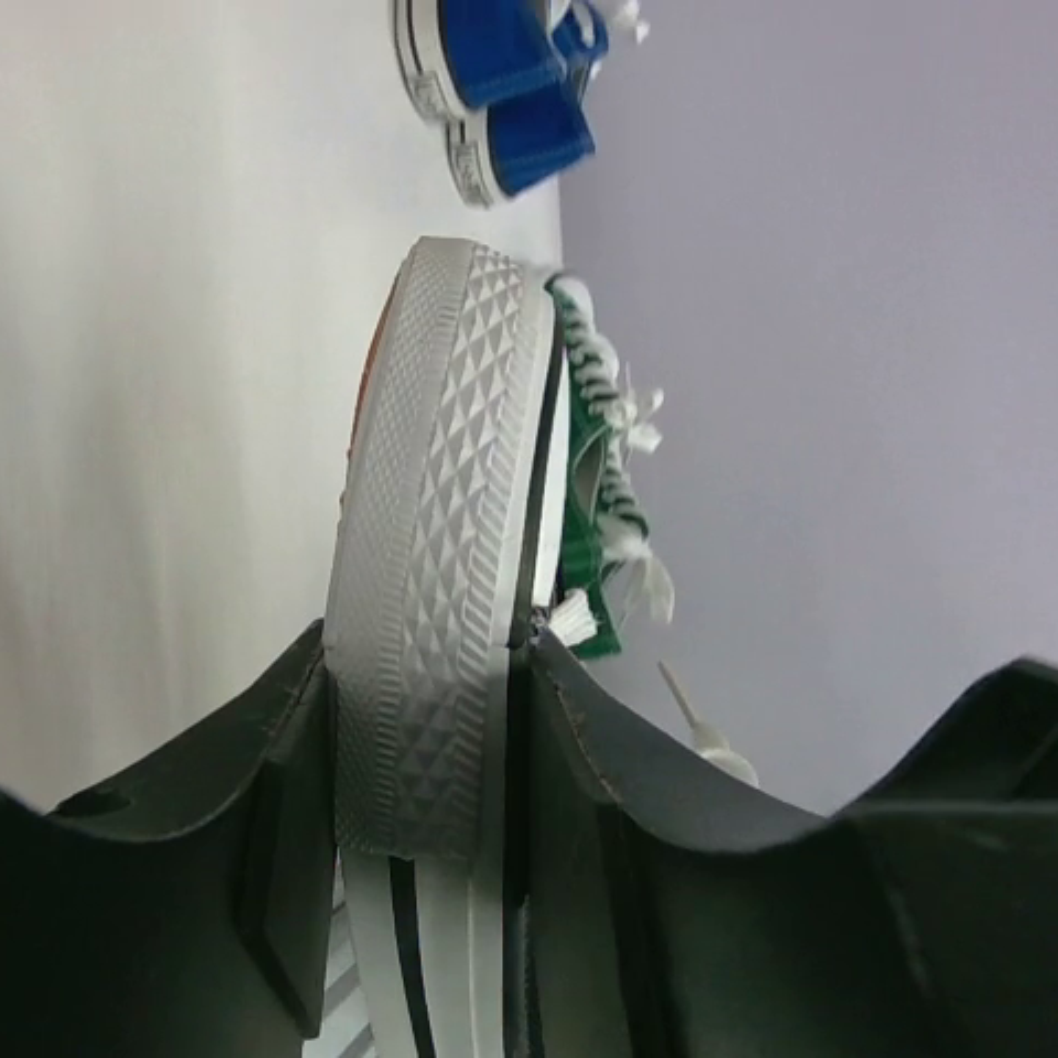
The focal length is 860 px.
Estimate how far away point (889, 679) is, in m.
0.667
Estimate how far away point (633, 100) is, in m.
0.741
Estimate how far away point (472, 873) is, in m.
0.120
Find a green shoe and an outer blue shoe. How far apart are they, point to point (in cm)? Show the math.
Green shoe: at (591, 563), depth ≈ 46.4 cm
Outer blue shoe: at (523, 142), depth ≈ 48.5 cm
Offset across the image ≈ 24.0 cm
Depth offset = 48.5 − 46.4 = 2.1 cm
Distance = √(offset across the image² + depth offset²) = √(24.0² + 2.1²) = 24.1 cm
